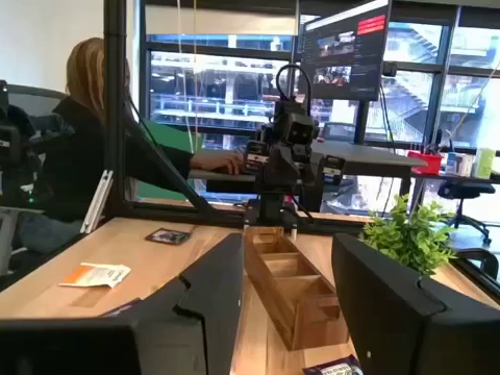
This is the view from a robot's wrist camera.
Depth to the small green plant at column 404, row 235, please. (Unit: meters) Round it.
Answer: 0.44 m
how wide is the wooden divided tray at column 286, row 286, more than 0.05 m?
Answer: yes
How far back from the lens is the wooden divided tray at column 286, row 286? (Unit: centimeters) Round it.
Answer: 45 cm
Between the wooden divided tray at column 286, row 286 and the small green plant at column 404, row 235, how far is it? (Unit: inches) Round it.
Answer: 7 in
